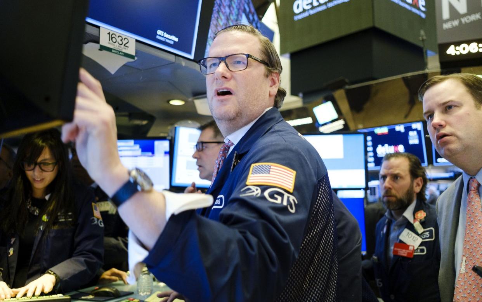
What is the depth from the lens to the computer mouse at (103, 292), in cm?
199.6
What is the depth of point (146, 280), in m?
2.15
